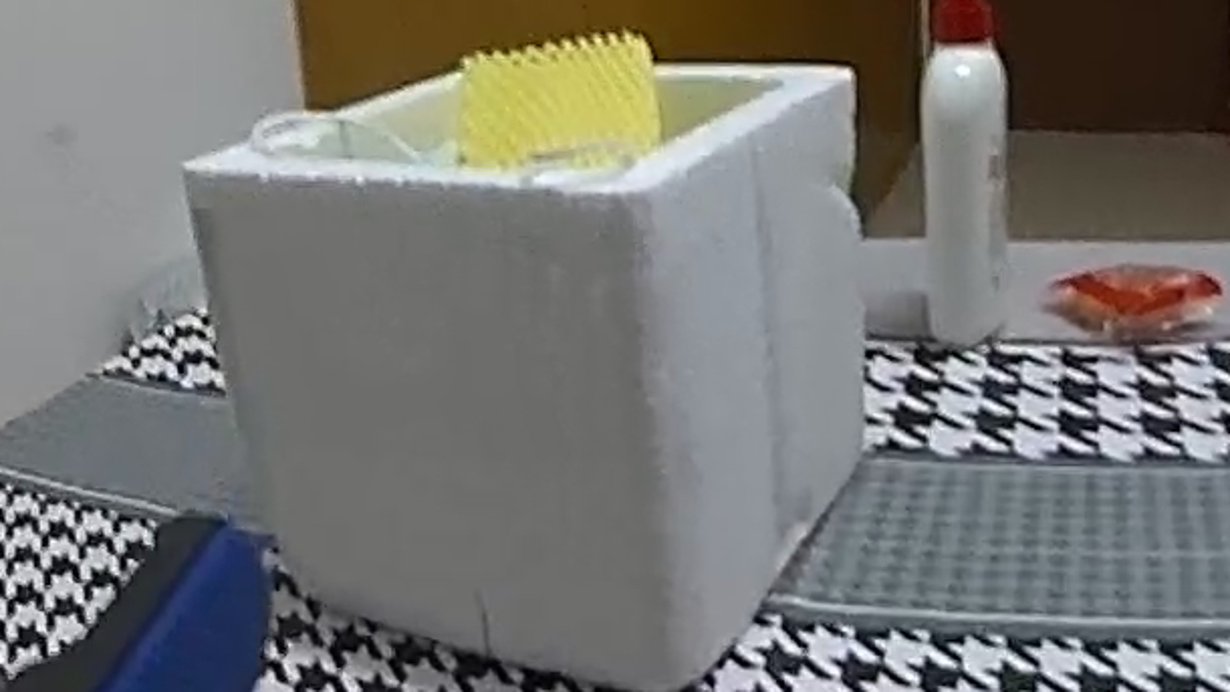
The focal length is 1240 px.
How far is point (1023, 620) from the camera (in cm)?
38.1
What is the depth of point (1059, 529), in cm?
43.3
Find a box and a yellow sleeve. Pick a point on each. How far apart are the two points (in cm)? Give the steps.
Box: pixel (535, 392), depth ≈ 33.2 cm
Yellow sleeve: pixel (557, 107), depth ≈ 43.5 cm
Difference across the image ≈ 8.4 cm
Depth difference = 43.5 − 33.2 = 10.3 cm
Distance = √(difference across the image² + depth difference²) = √(8.4² + 10.3²) = 13.3 cm
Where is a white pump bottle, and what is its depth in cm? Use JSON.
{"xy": [966, 174], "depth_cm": 58.1}
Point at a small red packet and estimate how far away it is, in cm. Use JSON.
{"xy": [1136, 299], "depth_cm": 59.6}
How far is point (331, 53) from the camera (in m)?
1.847
